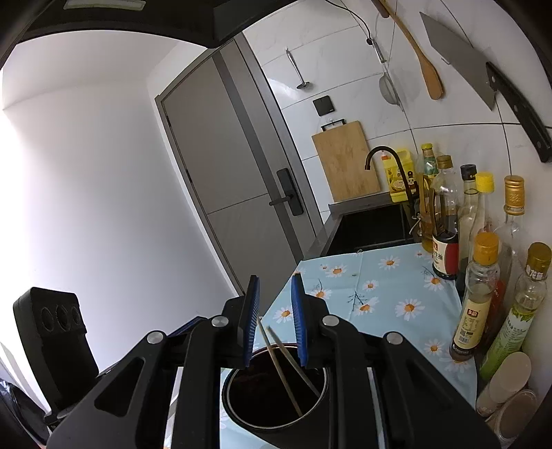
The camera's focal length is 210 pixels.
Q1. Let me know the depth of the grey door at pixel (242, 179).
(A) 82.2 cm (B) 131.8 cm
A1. B

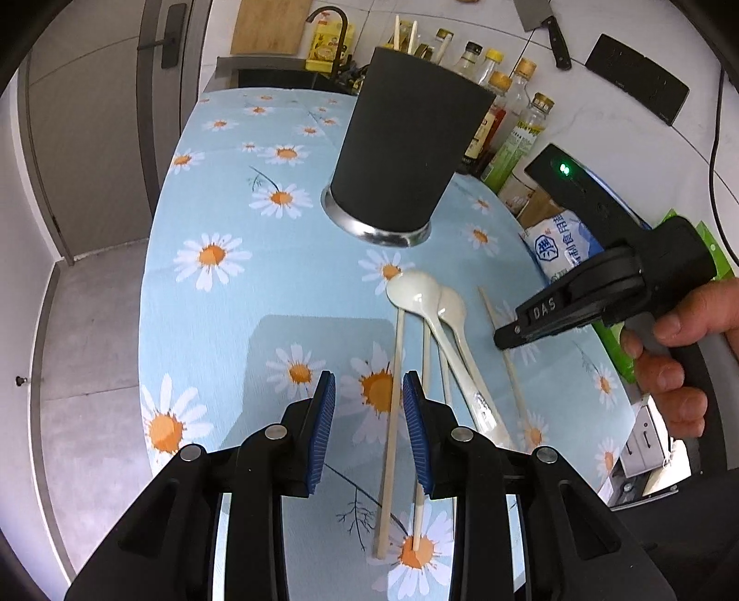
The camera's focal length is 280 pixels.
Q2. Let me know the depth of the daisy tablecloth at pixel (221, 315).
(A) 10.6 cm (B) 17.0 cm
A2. B

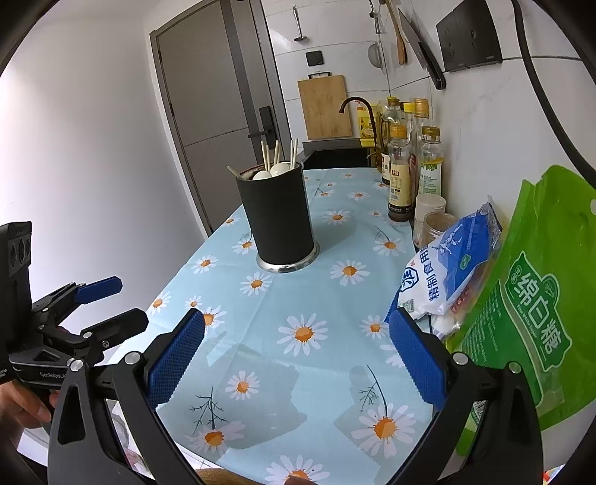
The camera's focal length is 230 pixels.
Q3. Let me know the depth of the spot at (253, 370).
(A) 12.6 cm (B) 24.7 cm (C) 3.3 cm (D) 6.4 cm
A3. B

